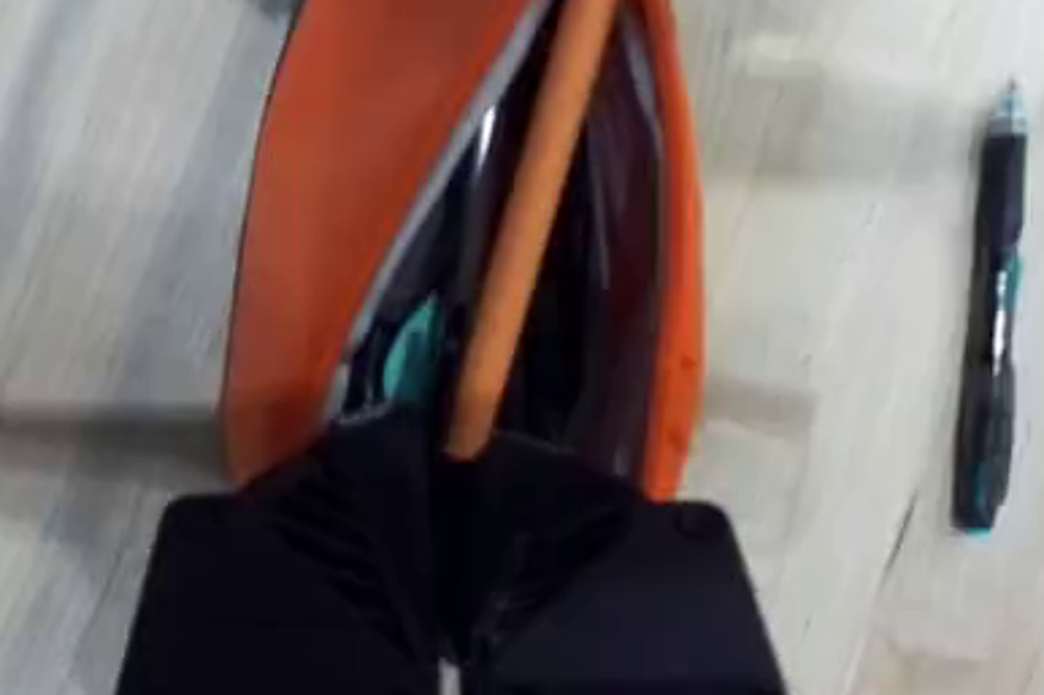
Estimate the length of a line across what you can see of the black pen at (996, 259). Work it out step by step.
Physical span ≈ 14.5 cm
Endpoints: (979, 532), (1007, 89)
Apparent span = √((1007 - 979)² + (532 - 89)²) = 444 px
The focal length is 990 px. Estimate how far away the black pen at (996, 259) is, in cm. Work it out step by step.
Depth = focal length × physical span / apparent span = 990 × 14.5 / 444 = 32.3 cm
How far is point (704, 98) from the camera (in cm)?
30.3
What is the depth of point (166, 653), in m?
0.120
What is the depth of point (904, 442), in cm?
32.2
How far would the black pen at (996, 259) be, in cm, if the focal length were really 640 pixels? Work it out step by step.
Depth = focal length × physical span / apparent span = 640 × 14.5 / 444 = 20.9 cm
